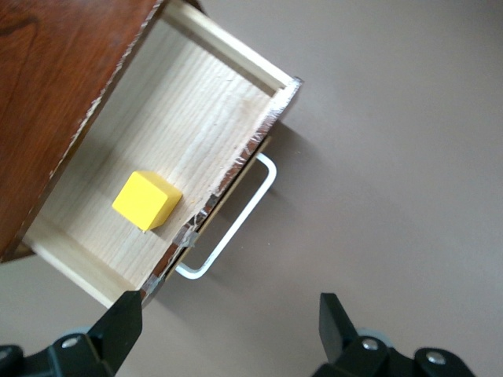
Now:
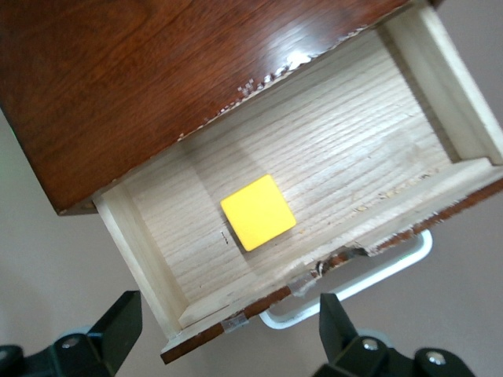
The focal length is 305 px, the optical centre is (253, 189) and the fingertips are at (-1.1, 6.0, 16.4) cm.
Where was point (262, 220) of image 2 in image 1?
[145, 206]
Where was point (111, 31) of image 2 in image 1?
out of view
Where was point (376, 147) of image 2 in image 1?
[217, 114]
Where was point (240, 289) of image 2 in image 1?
[158, 261]
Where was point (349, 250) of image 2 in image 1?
[209, 199]
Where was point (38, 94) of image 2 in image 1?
out of view
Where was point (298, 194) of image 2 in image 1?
[178, 175]
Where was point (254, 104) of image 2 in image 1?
[118, 125]
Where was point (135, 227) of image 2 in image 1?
[72, 252]
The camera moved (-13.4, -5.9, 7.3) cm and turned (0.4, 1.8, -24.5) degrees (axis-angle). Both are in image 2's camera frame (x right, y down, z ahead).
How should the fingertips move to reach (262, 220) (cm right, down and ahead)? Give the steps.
Same point in image 1: (145, 206)
Lens distortion: small
Without the rotation = (145, 206) rotated by (-0.4, -1.8, 24.5) degrees = (137, 159)
Shift in x = 137 - 262 = -125 px
Pixels from centre = 137 - 253 = -116 px
Depth = (focal length * move right - pixels from centre * move ahead) / shift = (305 * (-13.4) - (-116) * 7.3) / (-125) = (-4087 - (-846.8)) / (-125) = -3240.2 / (-125) = 25.9 cm
Right of the camera = (x - centre x) * depth / focal length = (262 - 253) * 25.9 / 305 = 0.8 cm
Down from the camera = (y - centre y) * depth / focal length = (220 - 189) * 25.9 / 305 = 2.6 cm
Offset = (right, down, depth) - fingertips = (0.8, 2.6, 25.9) - (-1.1, 6.0, 16.4) = (1.9, -3.4, 9.5) cm
Would closing now pinch that exact spot? no
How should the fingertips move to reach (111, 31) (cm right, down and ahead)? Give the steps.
Same point in image 1: out of view, so can't triangulate
Estimated depth ≈ 22.8 cm
Right of the camera ≈ -10.8 cm
Down from the camera ≈ -12.0 cm
Offset = (right, down, depth) - fingertips = (-10.8, -12.0, 22.8) - (-1.1, 6.0, 16.4) = (-9.7, -18.0, 6.4) cm
Would closing now pinch that exact spot? no
